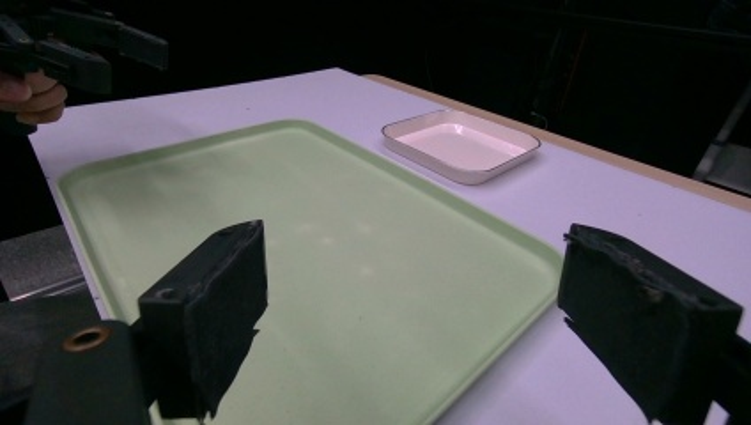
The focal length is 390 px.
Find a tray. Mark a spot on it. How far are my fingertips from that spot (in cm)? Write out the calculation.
Where the fingertips would meet: at (405, 234), depth: about 11.2 cm
Tray: at (457, 144), depth: about 48.7 cm
Forward = object depth - fingertip depth = 48.7 - 11.2 = 37.5 cm
Right of the fingertips: about 9.6 cm
Down from the fingertips: about -9.2 cm
Total distance = sqrt(forward^2 + right^2 + down^2) = sqrt(37.5^2 + 9.6^2 + (-9.2)^2) = 39.8 cm
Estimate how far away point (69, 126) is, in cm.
47.9
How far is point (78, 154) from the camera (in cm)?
41.6
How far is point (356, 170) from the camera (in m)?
0.400
